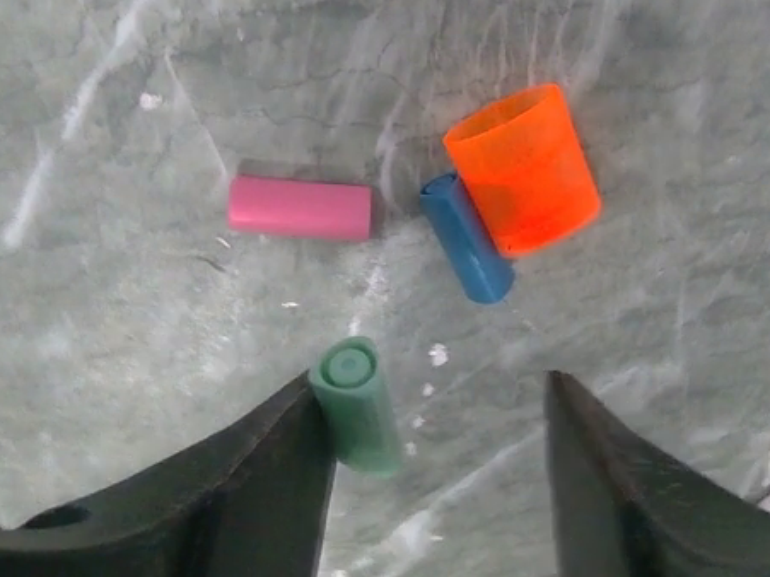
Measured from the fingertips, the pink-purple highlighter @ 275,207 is 2.1 inches away.
